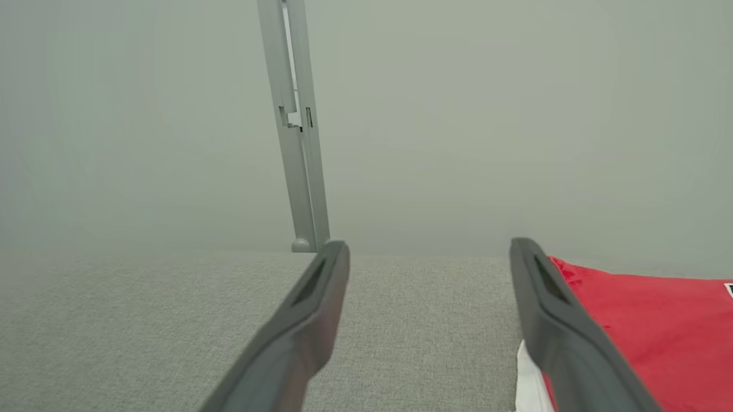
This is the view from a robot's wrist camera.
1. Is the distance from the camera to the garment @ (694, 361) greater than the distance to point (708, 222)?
nope
